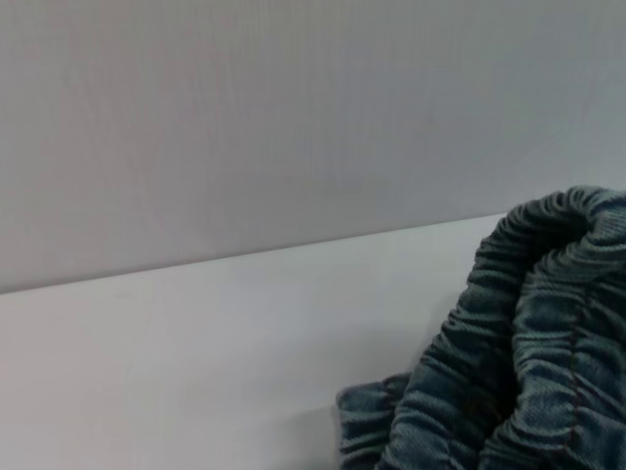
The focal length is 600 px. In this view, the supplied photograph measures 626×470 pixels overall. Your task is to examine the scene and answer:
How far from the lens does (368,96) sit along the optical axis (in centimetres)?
28.7

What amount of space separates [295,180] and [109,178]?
9.1 centimetres

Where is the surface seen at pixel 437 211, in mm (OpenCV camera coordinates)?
(72, -14, 351)

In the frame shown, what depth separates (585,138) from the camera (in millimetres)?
338

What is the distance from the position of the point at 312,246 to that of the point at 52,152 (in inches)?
5.50

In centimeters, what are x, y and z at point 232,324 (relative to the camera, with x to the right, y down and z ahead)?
(-3.9, 4.4, 29.6)

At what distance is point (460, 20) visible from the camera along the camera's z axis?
0.269 meters

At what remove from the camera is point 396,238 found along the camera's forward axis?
0.340 metres

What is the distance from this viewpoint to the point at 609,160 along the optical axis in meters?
0.355

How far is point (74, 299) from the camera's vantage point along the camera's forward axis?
313 mm

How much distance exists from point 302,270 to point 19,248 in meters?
0.144

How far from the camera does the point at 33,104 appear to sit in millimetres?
258

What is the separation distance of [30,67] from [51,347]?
130 mm

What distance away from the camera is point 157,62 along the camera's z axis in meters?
0.255

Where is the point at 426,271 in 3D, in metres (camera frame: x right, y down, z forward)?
(0.059, 0.019, 0.318)

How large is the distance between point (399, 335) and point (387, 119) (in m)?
0.105

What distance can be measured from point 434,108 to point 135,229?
0.163 metres

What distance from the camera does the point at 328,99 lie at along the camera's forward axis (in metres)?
0.283
